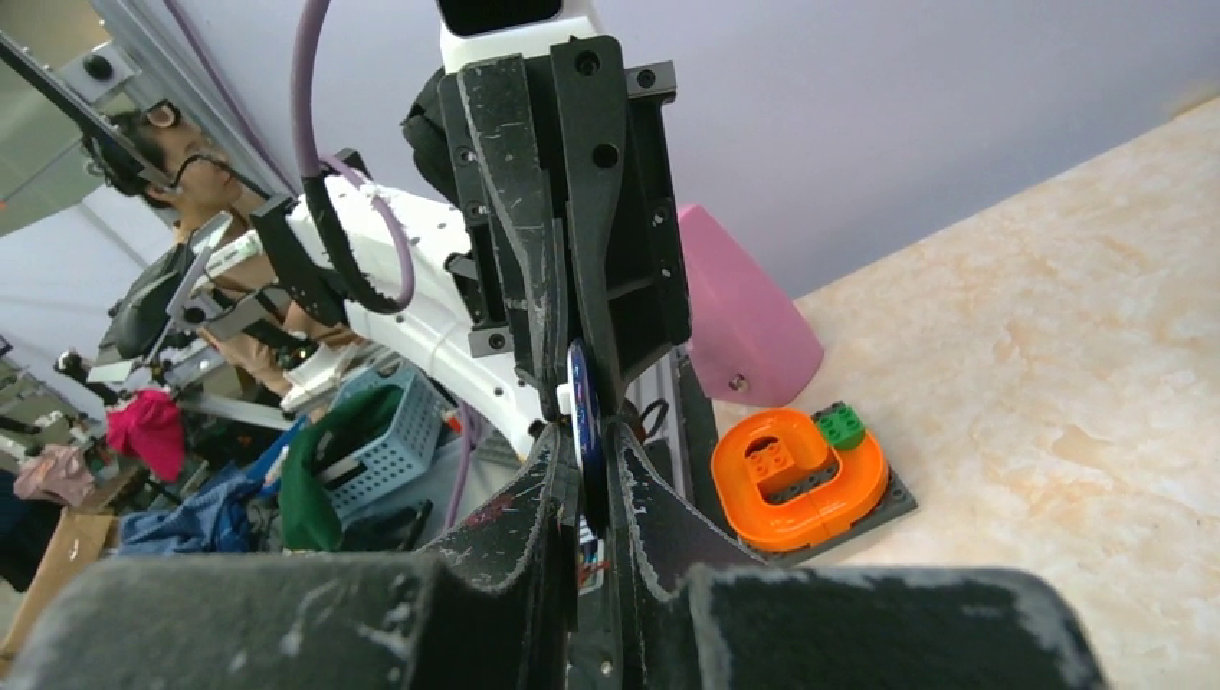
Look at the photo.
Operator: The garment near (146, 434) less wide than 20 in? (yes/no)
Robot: Yes
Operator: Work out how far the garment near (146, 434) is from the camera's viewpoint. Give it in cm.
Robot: Roughly 246.5 cm
